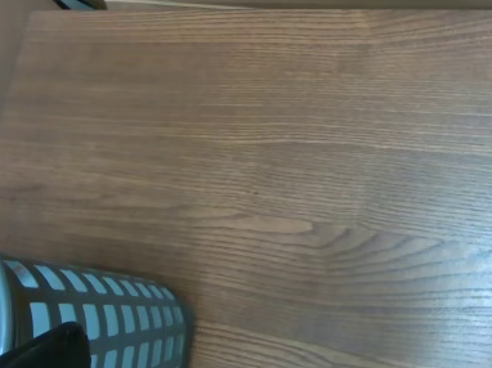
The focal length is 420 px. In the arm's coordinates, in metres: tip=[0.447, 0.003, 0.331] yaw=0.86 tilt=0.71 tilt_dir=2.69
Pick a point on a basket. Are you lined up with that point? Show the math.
Basket: at (134, 348)
Where the gripper would land if lowered straight down: (374, 307)
Gap right in the picture ≈ -0.175 m
Gap up in the picture ≈ -0.029 m
Picture right, in the arm's axes = (cos(yaw), sin(yaw)) = (cos(0.86), sin(0.86)) = (0.652, 0.758)
Picture up, in the arm's axes = (-sin(yaw), cos(yaw)) = (-0.758, 0.652)
Move = gap right * picture right + gap up * picture up = -0.175 * (0.652, 0.758) + (-0.029) * (-0.758, 0.652) = (-0.092, -0.152) m
Goal = tip + move = (0.447, 0.003) + (-0.092, -0.152) = (0.355, -0.149) m
Length of the move = sqrt((-0.092)^2 + (-0.152)^2) = 0.178 m
Lined up (within 0.02 m)? 0.178 >= 0.02, so no
